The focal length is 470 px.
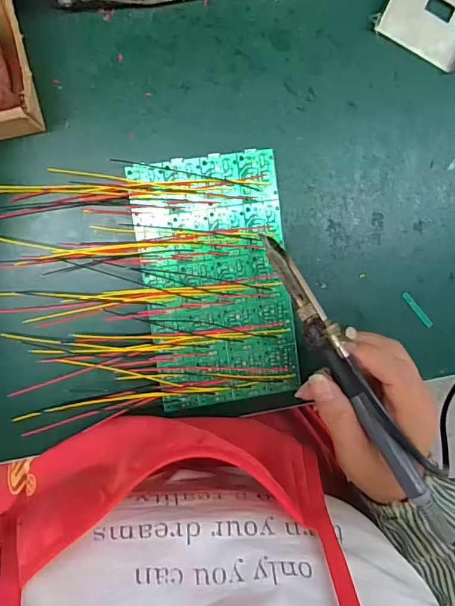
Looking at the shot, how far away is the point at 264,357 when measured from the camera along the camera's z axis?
346mm

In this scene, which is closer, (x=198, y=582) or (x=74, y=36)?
(x=198, y=582)

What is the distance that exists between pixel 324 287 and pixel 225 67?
174 millimetres

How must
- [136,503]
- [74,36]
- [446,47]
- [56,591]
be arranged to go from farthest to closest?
[446,47]
[74,36]
[136,503]
[56,591]

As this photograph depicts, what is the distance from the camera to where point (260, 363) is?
346mm

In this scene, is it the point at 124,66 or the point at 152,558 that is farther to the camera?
the point at 124,66

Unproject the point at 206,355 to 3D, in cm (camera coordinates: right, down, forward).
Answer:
(-1.5, 3.8, 34.0)

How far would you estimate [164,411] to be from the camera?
34.2 cm

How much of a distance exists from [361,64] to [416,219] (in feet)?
0.398

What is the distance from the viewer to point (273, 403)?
356 mm

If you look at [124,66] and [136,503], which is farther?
[124,66]

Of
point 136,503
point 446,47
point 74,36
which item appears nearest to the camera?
point 136,503

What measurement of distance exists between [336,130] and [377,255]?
9.8cm

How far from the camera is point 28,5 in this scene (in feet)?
1.004

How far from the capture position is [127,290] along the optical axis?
326mm

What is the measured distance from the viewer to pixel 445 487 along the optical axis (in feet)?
1.041

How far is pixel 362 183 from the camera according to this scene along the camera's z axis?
35.1 centimetres

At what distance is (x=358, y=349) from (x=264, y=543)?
0.125 m

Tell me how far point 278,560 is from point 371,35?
1.162ft

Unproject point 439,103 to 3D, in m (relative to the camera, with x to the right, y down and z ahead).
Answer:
(0.160, -0.150, 0.351)

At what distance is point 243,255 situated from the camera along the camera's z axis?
334mm

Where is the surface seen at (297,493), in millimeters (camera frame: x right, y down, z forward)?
(45, 122, 300)

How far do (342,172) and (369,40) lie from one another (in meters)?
0.094
